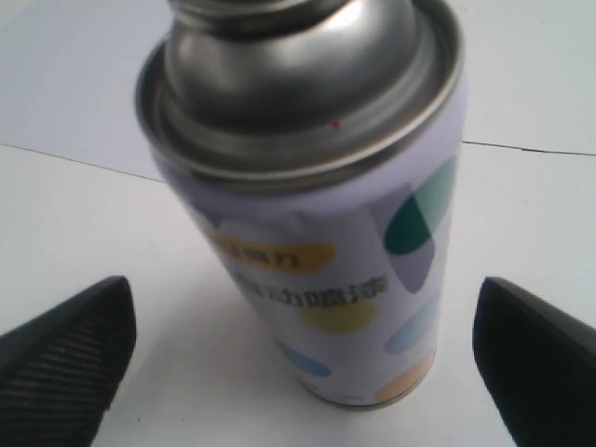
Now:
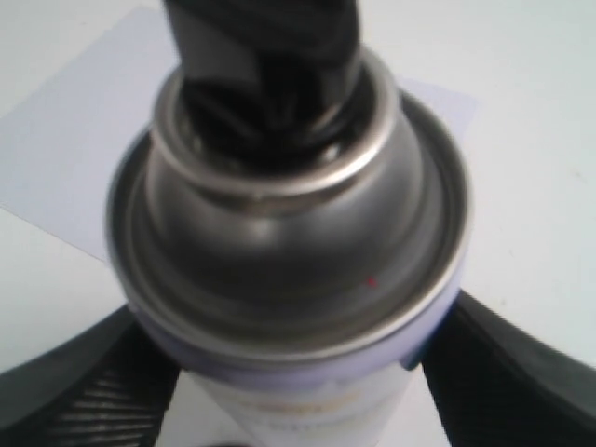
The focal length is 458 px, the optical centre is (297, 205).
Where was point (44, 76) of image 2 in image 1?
out of view
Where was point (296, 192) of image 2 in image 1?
out of view
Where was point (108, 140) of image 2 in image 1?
[45, 68]
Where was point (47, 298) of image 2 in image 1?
out of view
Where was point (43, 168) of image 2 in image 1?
out of view
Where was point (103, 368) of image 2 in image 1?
on the gripper
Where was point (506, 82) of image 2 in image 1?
out of view
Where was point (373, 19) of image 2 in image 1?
out of view
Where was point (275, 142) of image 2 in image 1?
out of view
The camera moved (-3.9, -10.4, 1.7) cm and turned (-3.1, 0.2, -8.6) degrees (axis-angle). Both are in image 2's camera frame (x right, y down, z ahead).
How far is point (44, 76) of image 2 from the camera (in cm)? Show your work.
In image 1: out of view, so can't triangulate
Depth ≈ 37.5 cm
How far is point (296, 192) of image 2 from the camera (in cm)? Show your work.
In image 1: out of view, so can't triangulate
Depth ≈ 7.0 cm
